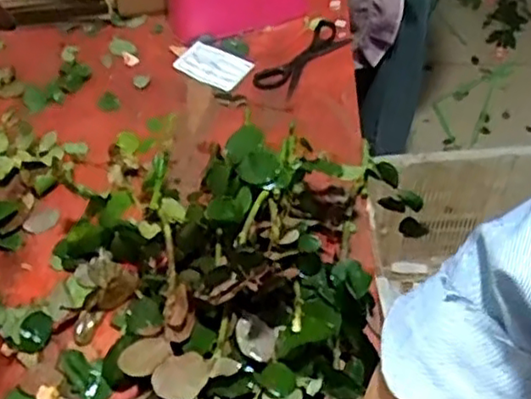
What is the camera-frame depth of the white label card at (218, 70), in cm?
94.5
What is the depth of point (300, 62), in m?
0.94
